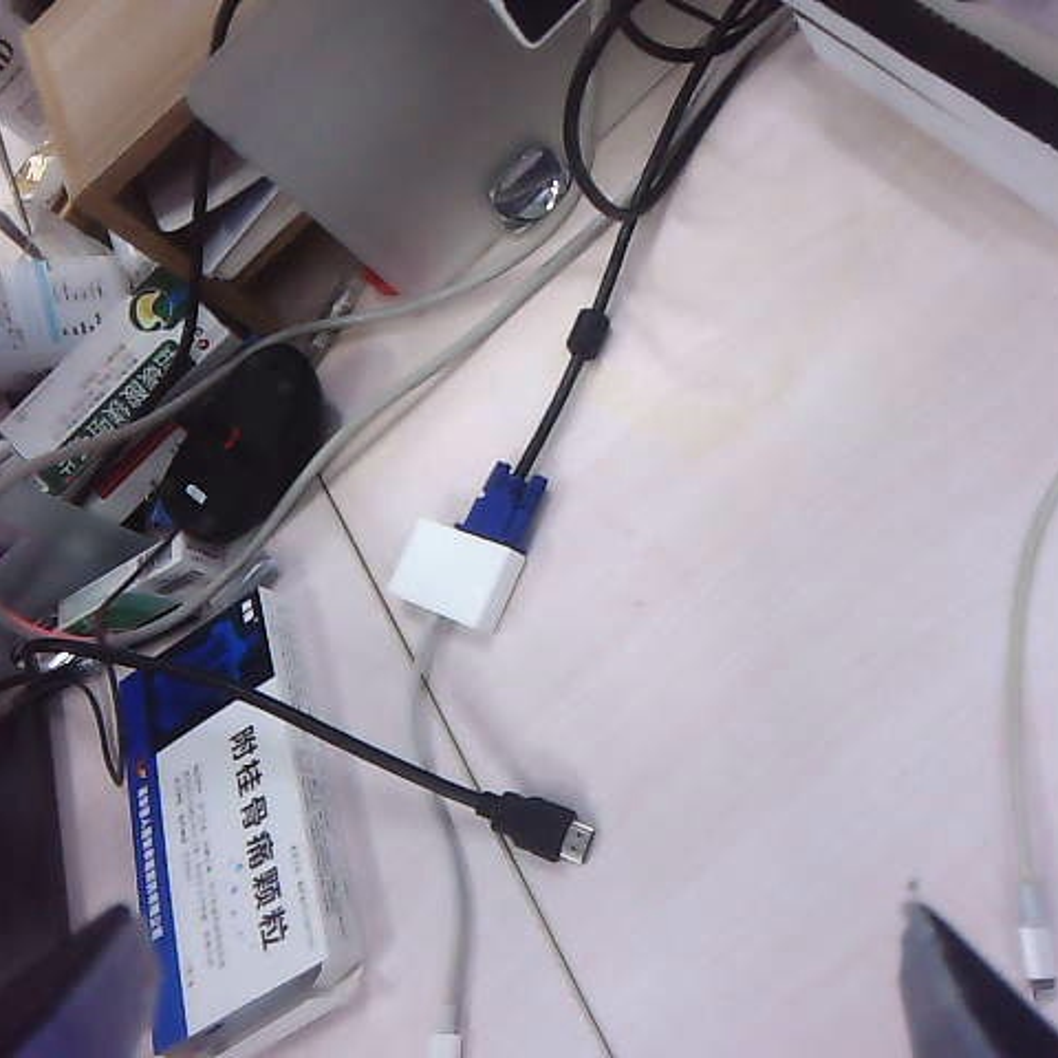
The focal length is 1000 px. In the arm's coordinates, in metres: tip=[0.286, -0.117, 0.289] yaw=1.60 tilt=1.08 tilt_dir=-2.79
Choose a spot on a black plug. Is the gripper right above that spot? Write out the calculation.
Black plug: pixel (541, 827)
Going straight down, the gripper lands at: (1038, 1033)
Gap right in the image ≈ -0.165 m
Gap up in the image ≈ 0.069 m
Image right, in the arm's axes = (cos(yaw), sin(yaw)) = (cos(1.60), sin(1.60)) = (-0.029, 1.000)
Image up, in the arm's axes = (-sin(yaw), cos(yaw)) = (-1.000, -0.029)
Move = gap right × image right + gap up × image up = -0.165 × (-0.029, 1.000) + 0.069 × (-1.000, -0.029) = (-0.064, -0.167) m
Target = tip + move = (0.286, -0.117) + (-0.064, -0.167) = (0.222, -0.284) m
Distance to move = √((-0.064)² + (-0.167)²) = 0.179 m
Lined up (within 0.02 m)? 0.179 ≥ 0.02, so no
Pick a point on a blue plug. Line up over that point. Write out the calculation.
Blue plug: pixel (503, 508)
Going straight down, the gripper lands at: (1038, 1033)
Gap right in the image ≈ -0.187 m
Gap up in the image ≈ 0.211 m
Image right, in the arm's axes = (cos(yaw), sin(yaw)) = (cos(1.60), sin(1.60)) = (-0.029, 1.000)
Image up, in the arm's axes = (-sin(yaw), cos(yaw)) = (-1.000, -0.029)
Move = gap right × image right + gap up × image up = -0.187 × (-0.029, 1.000) + 0.211 × (-1.000, -0.029) = (-0.206, -0.193) m
Target = tip + move = (0.286, -0.117) + (-0.206, -0.193) = (0.080, -0.310) m
Distance to move = √((-0.206)² + (-0.193)²) = 0.282 m
Already lined up (within 0.02 m)? 0.282 ≥ 0.02, so no
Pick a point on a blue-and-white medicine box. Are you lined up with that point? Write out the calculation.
Blue-and-white medicine box: pixel (245, 847)
Going straight down, the gripper lands at: (1038, 1033)
Gap right in the image ≈ -0.308 m
Gap up in the image ≈ 0.071 m
Image right, in the arm's axes = (cos(yaw), sin(yaw)) = (cos(1.60), sin(1.60)) = (-0.029, 1.000)
Image up, in the arm's axes = (-sin(yaw), cos(yaw)) = (-1.000, -0.029)
Move = gap right × image right + gap up × image up = -0.308 × (-0.029, 1.000) + 0.071 × (-1.000, -0.029) = (-0.062, -0.310) m
Target = tip + move = (0.286, -0.117) + (-0.062, -0.310) = (0.224, -0.427) m
Distance to move = √((-0.062)² + (-0.310)²) = 0.316 m
Lined up (within 0.02 m)? 0.316 ≥ 0.02, so no
